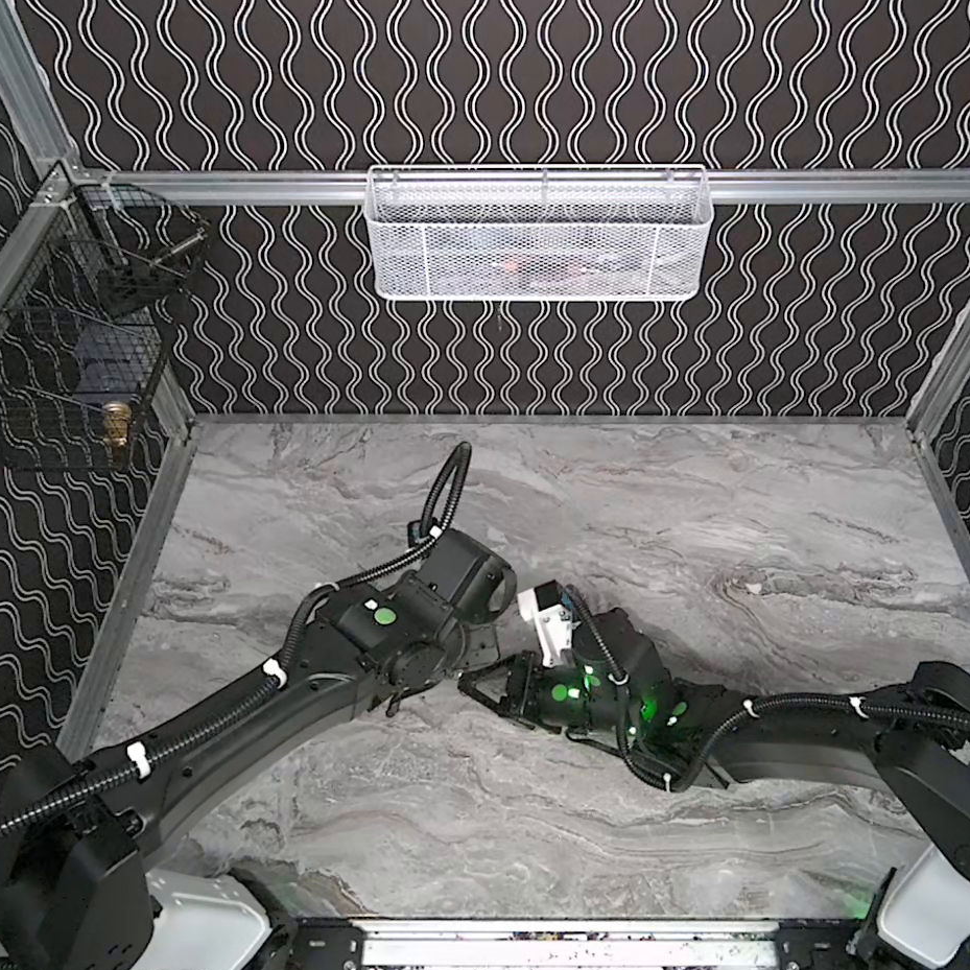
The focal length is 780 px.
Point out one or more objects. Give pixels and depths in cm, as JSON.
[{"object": "aluminium base rail", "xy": [575, 965], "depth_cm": 76.9}, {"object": "items in white basket", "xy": [531, 274], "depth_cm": 90.8}]
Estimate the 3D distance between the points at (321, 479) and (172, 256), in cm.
36.1
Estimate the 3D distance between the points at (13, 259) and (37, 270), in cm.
2.6
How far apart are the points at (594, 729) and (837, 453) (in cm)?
69.2
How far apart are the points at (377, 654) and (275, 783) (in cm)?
42.4
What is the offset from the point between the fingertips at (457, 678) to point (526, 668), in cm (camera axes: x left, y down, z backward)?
-7.0, -2.7, 8.3
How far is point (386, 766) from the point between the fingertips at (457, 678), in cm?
16.0
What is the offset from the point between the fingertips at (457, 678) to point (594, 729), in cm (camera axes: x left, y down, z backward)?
-13.3, 2.6, 9.3
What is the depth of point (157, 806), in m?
0.433
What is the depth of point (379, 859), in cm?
82.6
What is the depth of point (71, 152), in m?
0.914
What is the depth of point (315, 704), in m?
0.512
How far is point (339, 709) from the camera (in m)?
0.533
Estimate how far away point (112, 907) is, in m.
0.413
